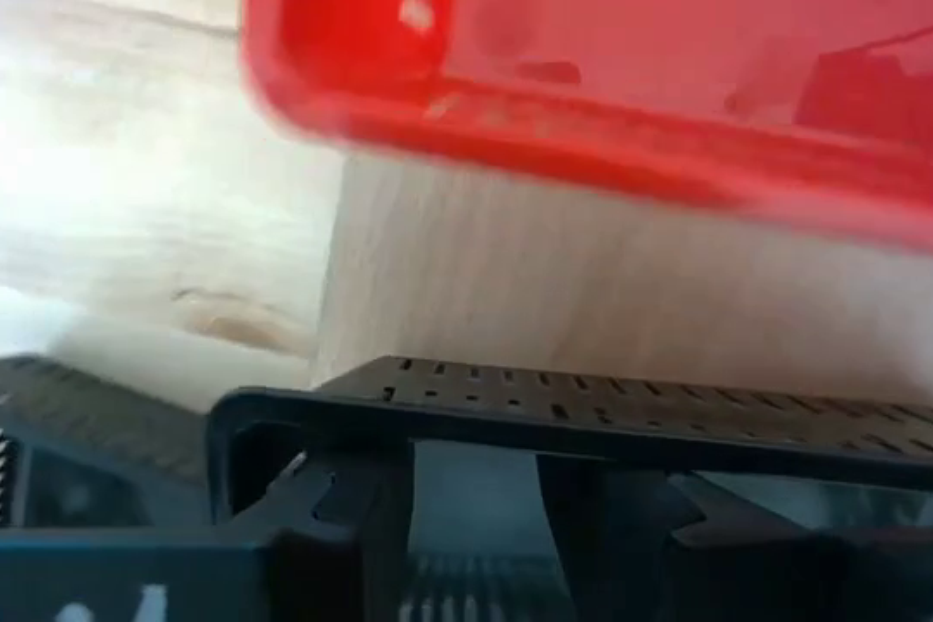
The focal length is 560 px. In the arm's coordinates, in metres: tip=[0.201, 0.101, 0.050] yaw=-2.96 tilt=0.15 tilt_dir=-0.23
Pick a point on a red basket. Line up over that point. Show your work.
Red basket: pixel (659, 87)
Going straight down, the gripper lands at: (486, 385)
Error right in the image ≈ 0.039 m
Error up in the image ≈ 0.064 m
Image right, in the arm's axes = (cos(yaw), sin(yaw)) = (cos(-2.96), sin(-2.96)) = (-0.984, -0.181)
Image up, in the arm's axes = (-sin(yaw), cos(yaw)) = (0.181, -0.984)
Move = error right · image right + error up · image up = 0.039 · (-0.984, -0.181) + 0.064 · (0.181, -0.984) = (-0.027, -0.070) m
Target = tip + move = (0.201, 0.101) + (-0.027, -0.070) = (0.174, 0.031) m
Distance to move = √((-0.027)² + (-0.070)²) = 0.075 m
Lined up before moving (within 0.02 m)? 0.075 ≥ 0.02, so no
